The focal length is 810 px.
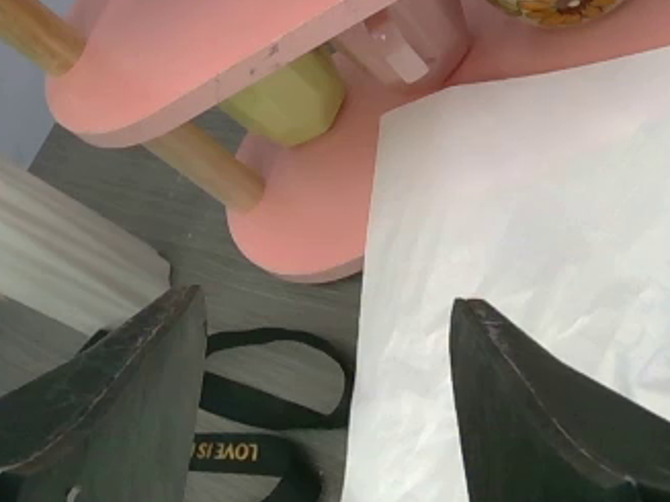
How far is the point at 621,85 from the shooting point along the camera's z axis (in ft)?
1.41

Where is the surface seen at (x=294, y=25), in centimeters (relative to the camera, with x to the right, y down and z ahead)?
(-1.7, -9.7, 34.0)

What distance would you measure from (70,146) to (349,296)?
41.9 centimetres

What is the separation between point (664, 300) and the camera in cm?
38.8

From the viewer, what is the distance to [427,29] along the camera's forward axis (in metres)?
0.45

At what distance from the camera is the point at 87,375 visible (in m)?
0.10

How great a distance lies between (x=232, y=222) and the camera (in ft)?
1.84

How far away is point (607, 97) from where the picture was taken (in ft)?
1.42

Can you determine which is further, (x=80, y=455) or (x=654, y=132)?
(x=654, y=132)

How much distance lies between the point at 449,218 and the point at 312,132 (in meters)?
0.13

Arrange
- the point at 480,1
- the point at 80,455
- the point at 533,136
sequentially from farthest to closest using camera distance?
1. the point at 480,1
2. the point at 533,136
3. the point at 80,455

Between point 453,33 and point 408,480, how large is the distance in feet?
0.84

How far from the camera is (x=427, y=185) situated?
0.47m

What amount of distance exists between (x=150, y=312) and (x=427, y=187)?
1.171 ft

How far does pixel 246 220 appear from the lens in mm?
553

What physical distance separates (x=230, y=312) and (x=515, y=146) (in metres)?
0.23

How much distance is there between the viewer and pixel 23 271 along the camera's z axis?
1.725 ft

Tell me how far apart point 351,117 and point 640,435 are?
1.536ft

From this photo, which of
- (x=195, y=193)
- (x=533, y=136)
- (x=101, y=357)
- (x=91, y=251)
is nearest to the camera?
(x=101, y=357)

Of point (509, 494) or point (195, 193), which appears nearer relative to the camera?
point (509, 494)

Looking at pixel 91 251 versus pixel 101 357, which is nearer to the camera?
pixel 101 357

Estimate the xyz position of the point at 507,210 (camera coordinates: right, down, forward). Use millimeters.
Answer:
(95, -23, 443)

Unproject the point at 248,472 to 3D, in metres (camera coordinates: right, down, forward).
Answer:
(-0.052, 0.134, 0.495)
